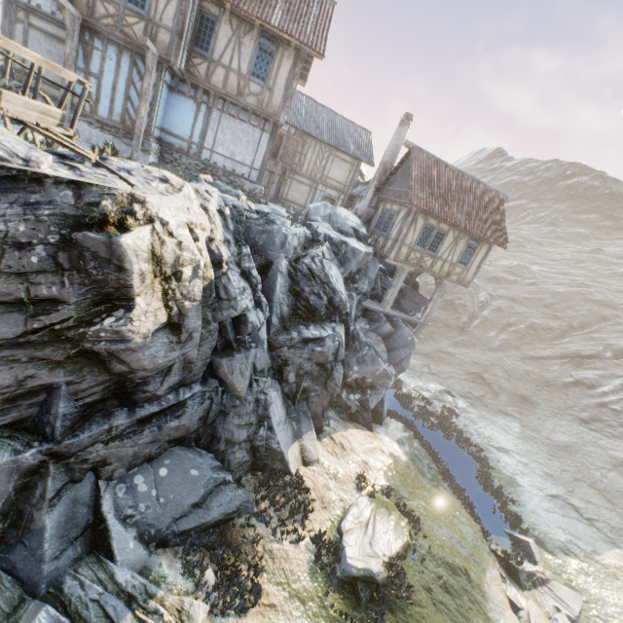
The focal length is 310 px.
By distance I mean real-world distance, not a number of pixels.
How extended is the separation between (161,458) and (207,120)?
14.4 meters

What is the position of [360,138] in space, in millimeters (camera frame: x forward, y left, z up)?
(27359, -4318, 15176)

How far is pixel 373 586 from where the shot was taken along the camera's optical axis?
28.7ft

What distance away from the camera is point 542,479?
19906 mm

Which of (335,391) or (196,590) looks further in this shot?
(335,391)

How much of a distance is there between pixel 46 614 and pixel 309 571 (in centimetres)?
594

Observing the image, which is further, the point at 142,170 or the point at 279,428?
the point at 279,428

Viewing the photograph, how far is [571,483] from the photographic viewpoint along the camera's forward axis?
20.0 meters

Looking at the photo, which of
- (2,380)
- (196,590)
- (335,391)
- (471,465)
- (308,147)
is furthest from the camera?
(308,147)

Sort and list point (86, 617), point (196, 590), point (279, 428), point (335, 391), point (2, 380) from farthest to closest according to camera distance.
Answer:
point (335, 391)
point (279, 428)
point (196, 590)
point (86, 617)
point (2, 380)

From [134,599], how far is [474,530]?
13.4 meters

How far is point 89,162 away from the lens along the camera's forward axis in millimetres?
5547

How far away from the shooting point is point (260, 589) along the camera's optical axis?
734 cm

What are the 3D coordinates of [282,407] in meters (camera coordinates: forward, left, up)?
(11.20, 1.03, -3.45)

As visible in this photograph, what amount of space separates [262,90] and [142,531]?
1662 cm

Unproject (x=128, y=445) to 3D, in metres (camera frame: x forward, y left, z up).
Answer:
(6.81, 4.01, -2.93)

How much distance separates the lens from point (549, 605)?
11992 mm

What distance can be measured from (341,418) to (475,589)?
25.7 feet

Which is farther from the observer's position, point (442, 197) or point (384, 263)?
point (384, 263)

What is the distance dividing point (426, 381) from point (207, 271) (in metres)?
25.8

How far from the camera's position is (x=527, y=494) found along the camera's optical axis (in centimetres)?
1836

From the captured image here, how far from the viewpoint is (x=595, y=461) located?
21984 millimetres

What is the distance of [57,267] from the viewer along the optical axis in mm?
4688
